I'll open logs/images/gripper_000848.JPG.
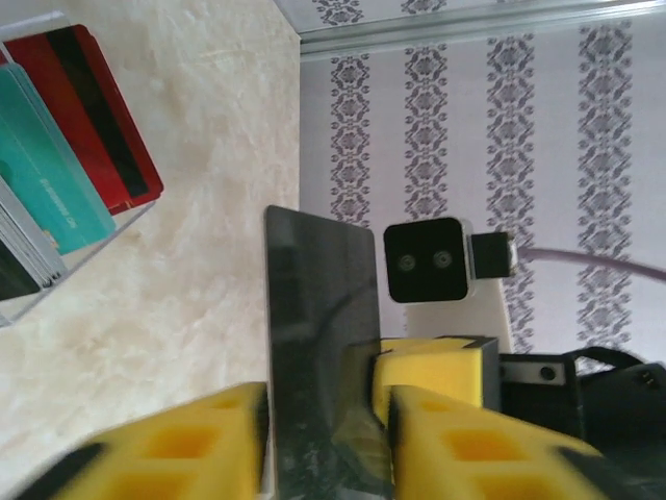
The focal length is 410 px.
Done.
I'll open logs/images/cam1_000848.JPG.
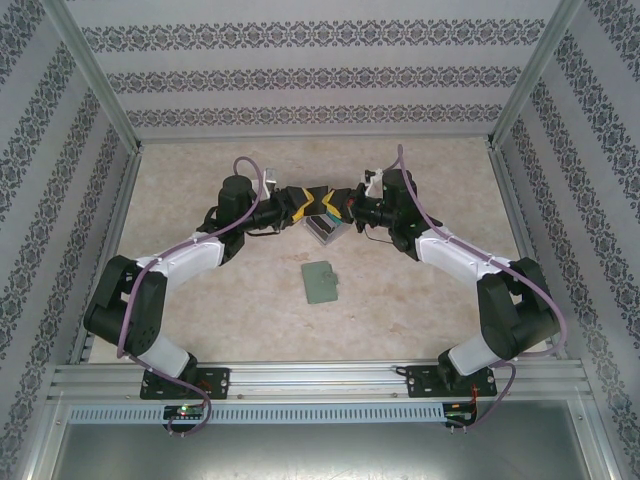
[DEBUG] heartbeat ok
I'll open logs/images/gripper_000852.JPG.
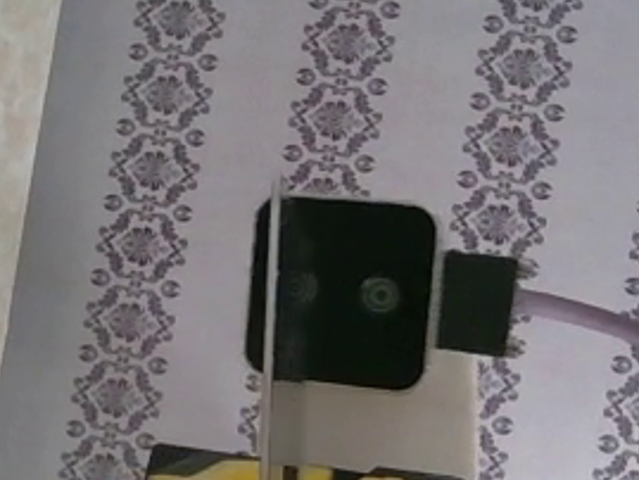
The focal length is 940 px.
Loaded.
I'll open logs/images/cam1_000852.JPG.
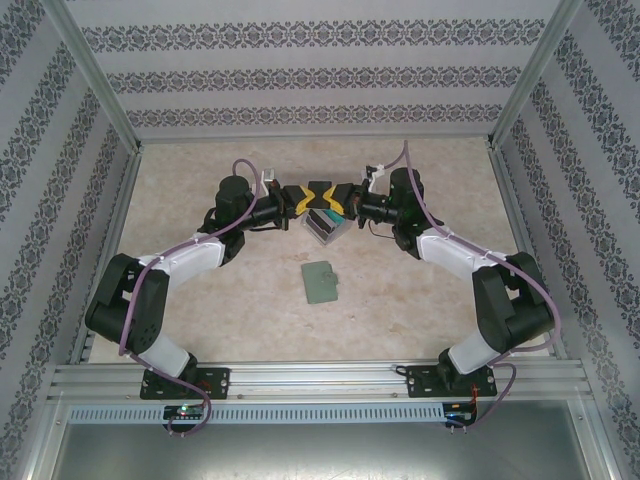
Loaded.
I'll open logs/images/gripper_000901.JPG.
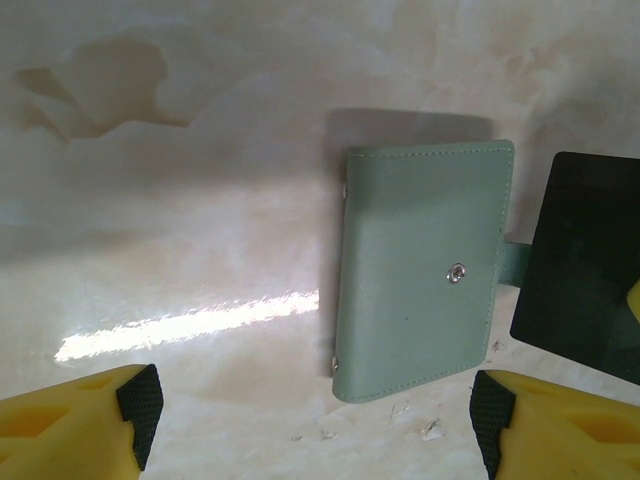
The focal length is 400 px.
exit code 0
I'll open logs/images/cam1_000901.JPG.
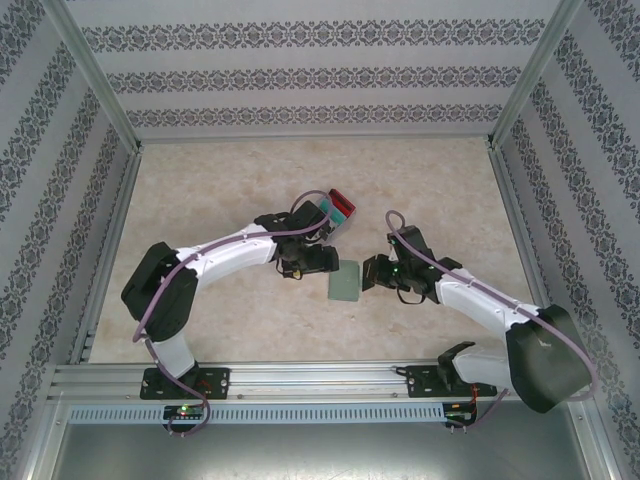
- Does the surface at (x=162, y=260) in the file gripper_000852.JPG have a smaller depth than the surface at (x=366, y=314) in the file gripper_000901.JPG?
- No
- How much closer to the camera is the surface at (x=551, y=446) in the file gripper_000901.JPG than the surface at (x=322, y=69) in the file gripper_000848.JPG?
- 26.9 in
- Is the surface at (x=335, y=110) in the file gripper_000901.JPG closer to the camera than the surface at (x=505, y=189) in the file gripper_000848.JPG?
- Yes
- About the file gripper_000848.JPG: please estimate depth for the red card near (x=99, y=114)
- 7.9 in
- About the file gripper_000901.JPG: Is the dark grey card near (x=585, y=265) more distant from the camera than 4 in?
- Yes
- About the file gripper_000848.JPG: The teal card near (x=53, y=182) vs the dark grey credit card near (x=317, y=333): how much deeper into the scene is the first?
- 3.5 in
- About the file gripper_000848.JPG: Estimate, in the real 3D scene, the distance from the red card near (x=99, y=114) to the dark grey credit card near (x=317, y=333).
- 6.8 in
